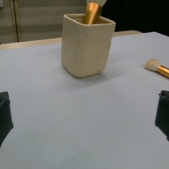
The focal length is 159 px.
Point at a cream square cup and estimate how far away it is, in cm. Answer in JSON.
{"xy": [87, 44], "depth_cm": 27.9}
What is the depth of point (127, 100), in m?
0.283
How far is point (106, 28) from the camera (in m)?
0.279
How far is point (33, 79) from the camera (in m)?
0.311
